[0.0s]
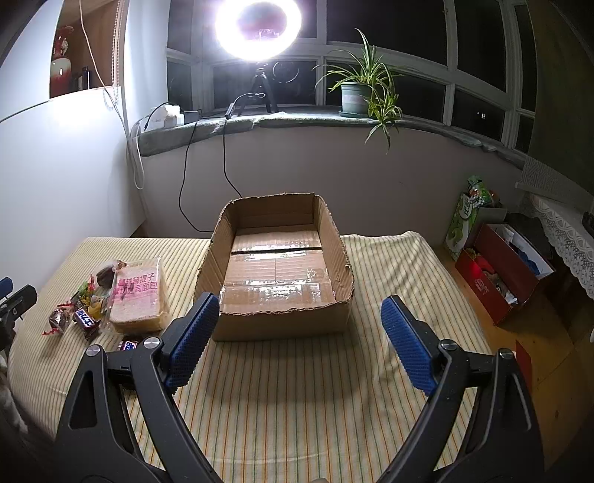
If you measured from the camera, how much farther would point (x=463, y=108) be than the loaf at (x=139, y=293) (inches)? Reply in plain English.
Close to 34.7 inches.

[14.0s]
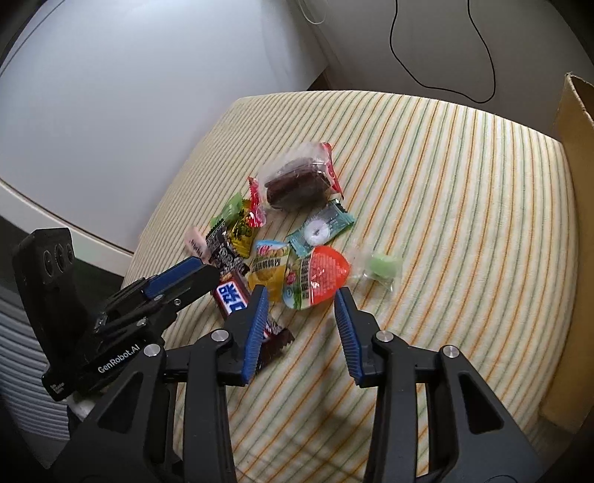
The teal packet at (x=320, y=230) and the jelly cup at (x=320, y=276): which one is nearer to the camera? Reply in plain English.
Closer: the jelly cup

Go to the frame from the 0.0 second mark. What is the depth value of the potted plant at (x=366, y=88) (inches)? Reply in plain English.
I'd estimate 22.0 inches.

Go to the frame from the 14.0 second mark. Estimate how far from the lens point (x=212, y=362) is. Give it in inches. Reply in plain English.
It's roughly 2.4 inches from the lens.

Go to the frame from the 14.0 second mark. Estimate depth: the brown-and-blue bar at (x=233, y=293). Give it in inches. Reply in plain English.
Close to 5.7 inches.

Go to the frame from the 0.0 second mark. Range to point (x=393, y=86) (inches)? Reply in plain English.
Estimated at 20.4 inches.

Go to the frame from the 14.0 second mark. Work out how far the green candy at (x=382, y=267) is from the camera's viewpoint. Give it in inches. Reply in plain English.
About 5.0 inches.

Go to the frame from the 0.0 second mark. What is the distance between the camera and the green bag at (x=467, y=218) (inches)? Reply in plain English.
Looks like 25.8 inches.

